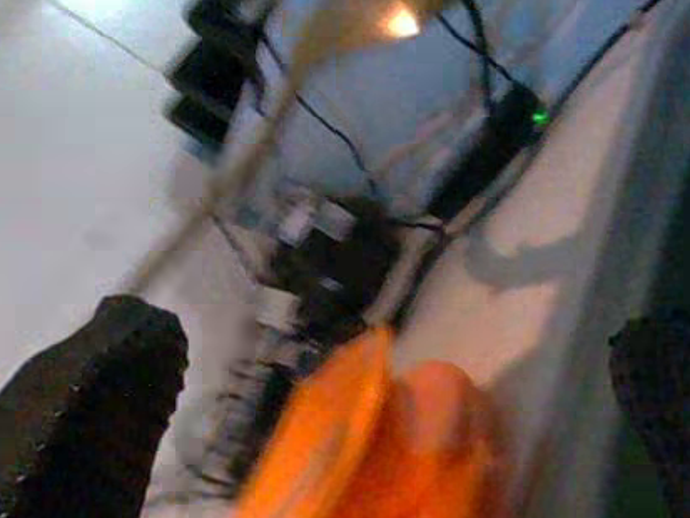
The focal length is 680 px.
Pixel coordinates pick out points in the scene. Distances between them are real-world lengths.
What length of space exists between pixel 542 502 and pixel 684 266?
0.363 ft

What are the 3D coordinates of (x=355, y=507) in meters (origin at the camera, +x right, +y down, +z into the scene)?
(0.004, 0.104, 0.277)

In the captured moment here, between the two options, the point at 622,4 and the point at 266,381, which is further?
the point at 266,381

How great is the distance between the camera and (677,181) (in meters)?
0.277

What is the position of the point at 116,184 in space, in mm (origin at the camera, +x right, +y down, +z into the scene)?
(-301, -97, 889)

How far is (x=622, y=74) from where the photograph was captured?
1.305ft

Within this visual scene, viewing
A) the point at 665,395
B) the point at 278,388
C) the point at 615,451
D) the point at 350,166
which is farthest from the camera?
the point at 350,166

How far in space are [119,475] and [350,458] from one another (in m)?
0.201

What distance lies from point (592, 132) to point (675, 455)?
34.2 cm

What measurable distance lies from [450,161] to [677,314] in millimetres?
512

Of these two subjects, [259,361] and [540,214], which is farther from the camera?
[259,361]

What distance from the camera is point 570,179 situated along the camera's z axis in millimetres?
383

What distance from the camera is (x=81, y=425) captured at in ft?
0.229

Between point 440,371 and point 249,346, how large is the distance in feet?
1.813

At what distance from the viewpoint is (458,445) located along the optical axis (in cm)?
28.8

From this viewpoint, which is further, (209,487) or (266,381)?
(209,487)

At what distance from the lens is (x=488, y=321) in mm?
378

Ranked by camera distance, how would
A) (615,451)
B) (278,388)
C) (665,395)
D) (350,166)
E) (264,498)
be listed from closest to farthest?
(665,395)
(615,451)
(264,498)
(278,388)
(350,166)

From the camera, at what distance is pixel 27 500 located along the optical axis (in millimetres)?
61

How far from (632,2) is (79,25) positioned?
787 millimetres

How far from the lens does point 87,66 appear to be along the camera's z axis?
0.934 m

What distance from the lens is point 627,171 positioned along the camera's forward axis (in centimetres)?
32.0

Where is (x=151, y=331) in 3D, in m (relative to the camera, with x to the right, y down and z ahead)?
(-0.025, 0.010, 0.088)
